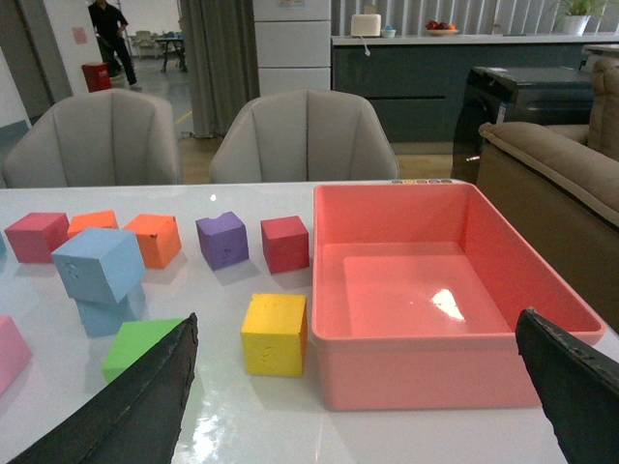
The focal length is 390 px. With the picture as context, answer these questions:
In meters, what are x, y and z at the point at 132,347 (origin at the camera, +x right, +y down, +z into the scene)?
(-0.167, 0.104, 0.360)

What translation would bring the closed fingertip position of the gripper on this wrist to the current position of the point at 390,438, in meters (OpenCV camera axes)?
(0.066, 0.163, 0.250)

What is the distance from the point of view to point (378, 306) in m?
0.508

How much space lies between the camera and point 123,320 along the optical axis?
45.5 centimetres

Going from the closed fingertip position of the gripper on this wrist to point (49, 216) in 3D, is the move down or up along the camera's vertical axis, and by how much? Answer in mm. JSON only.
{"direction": "up", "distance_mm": 56}

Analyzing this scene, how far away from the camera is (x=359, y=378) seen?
349 mm

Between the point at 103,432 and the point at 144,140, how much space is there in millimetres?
1056

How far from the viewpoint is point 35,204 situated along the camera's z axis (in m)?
0.822

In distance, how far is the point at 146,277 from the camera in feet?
1.879

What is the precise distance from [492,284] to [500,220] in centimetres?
8.6

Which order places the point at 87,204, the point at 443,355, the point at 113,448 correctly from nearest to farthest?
the point at 113,448 < the point at 443,355 < the point at 87,204

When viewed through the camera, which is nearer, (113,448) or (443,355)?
(113,448)

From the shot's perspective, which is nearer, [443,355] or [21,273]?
[443,355]

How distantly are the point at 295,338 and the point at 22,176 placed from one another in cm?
101.7

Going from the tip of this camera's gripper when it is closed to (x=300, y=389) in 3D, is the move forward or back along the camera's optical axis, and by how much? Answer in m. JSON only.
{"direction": "forward", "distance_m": 0.298}

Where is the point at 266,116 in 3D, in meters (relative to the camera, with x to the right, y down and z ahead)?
(-0.119, -0.328, 1.051)

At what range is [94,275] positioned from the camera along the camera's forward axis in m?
0.407

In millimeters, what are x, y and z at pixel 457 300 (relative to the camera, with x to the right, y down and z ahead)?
(198, 85, 514)

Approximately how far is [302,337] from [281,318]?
0.097 ft

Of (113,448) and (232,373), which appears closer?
(113,448)

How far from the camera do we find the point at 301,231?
55.9 cm

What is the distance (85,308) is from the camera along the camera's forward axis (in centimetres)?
43.6

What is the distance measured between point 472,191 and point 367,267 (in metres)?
0.200

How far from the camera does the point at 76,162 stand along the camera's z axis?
40.87 inches

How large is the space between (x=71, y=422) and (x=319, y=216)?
51.0 cm

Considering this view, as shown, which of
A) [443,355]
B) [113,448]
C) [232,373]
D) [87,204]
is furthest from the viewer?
[87,204]

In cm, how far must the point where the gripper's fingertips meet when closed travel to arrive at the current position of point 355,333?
38.4
